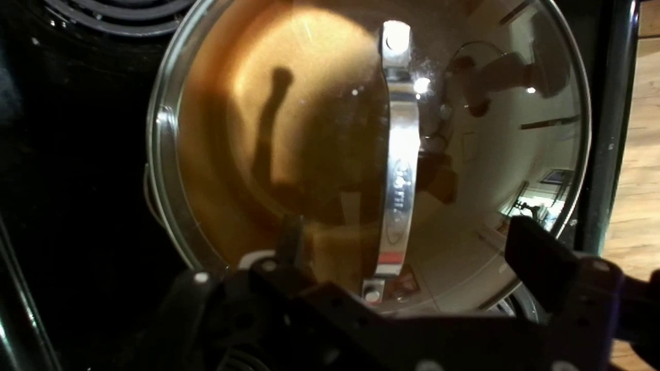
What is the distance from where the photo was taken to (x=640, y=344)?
0.376 feet

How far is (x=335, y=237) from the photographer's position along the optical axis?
314 millimetres

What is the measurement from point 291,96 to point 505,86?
153 millimetres

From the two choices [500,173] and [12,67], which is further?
[12,67]

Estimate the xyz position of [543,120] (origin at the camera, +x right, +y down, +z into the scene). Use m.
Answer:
(0.118, -0.037, 0.212)

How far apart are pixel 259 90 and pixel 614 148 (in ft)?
1.02

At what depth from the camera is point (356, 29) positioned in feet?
0.91

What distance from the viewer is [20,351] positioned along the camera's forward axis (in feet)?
1.15

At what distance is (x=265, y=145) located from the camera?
0.995 ft

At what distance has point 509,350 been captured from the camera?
3.32 inches

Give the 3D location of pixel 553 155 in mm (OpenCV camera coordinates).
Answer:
(123, -17, 213)

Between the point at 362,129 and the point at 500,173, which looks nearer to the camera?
the point at 500,173

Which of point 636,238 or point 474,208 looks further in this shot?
point 636,238

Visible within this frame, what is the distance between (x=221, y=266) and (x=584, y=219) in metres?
0.34

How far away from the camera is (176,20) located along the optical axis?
274mm

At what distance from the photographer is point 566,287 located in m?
0.10

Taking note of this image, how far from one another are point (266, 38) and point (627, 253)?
1.76 metres
